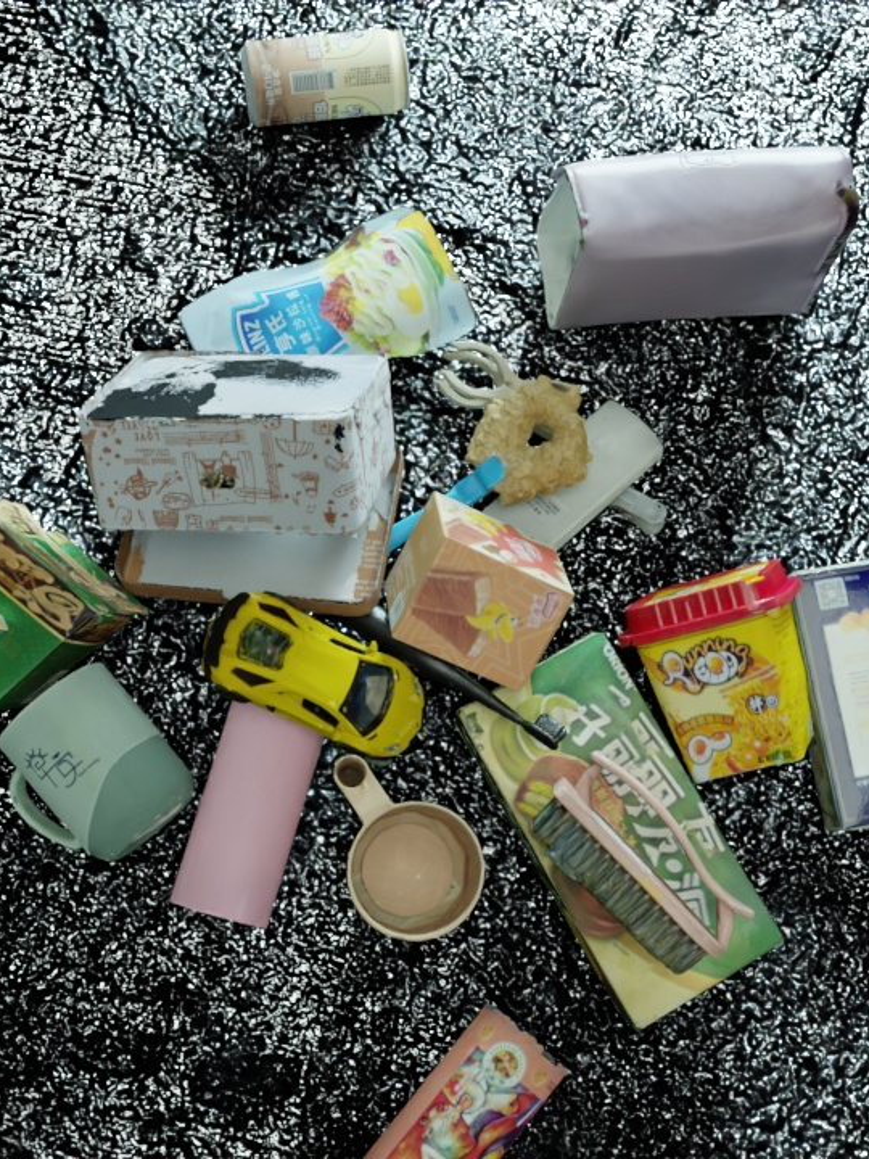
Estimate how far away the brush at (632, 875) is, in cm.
91.9
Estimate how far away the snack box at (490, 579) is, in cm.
96.7
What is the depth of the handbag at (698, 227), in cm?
102.7
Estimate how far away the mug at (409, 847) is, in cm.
95.0
